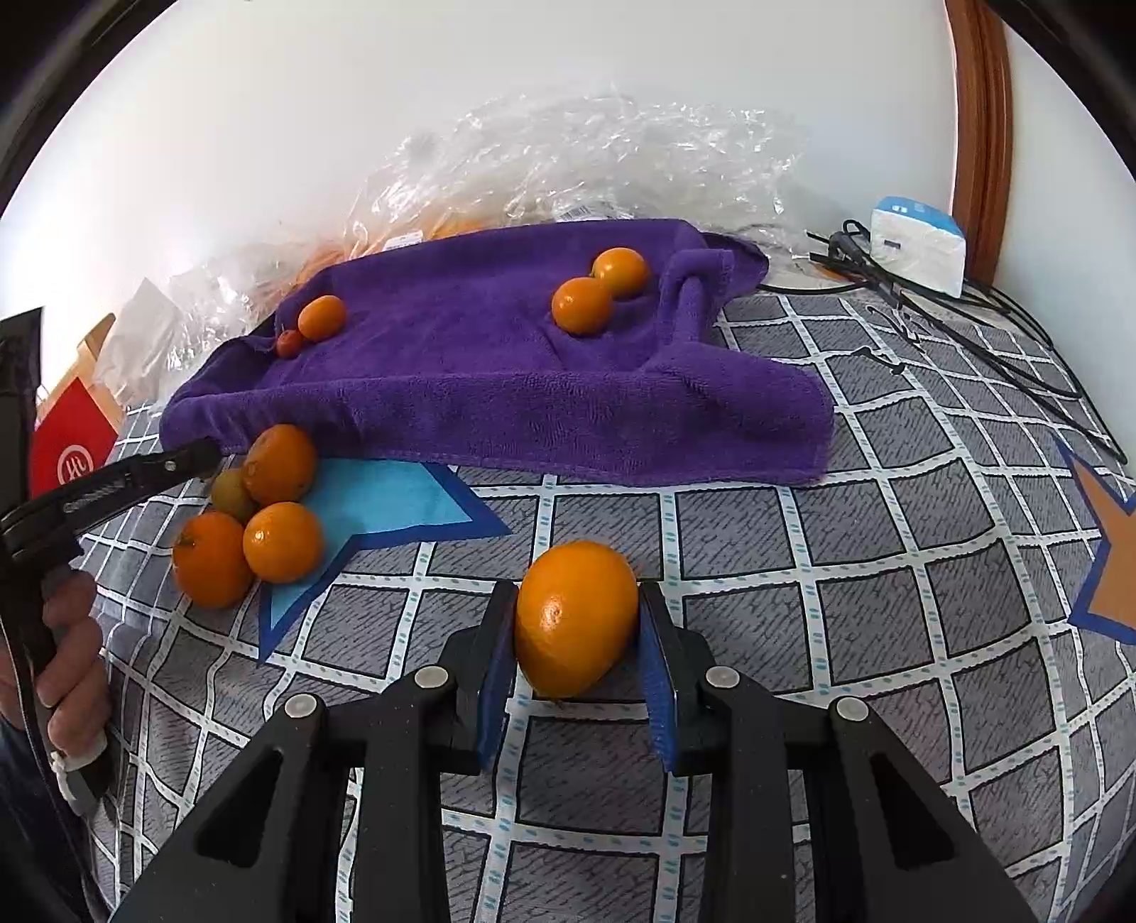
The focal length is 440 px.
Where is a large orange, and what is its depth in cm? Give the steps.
Pixel: (577, 601)
Edges: (515, 620), (636, 620)
Apparent size = 636 - 515 = 121 px
Real size: about 2.9 cm
Distance from the camera = focal length * real size / apparent size = 440 * 2.9 / 121 = 10.5 cm
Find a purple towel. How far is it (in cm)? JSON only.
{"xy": [447, 385], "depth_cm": 15.3}
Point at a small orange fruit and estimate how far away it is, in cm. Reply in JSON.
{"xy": [282, 537], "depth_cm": 13.6}
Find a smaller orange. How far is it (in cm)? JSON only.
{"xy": [581, 302], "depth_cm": 20.7}
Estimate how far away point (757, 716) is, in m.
0.062
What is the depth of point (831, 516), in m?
0.132
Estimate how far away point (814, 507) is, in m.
0.136
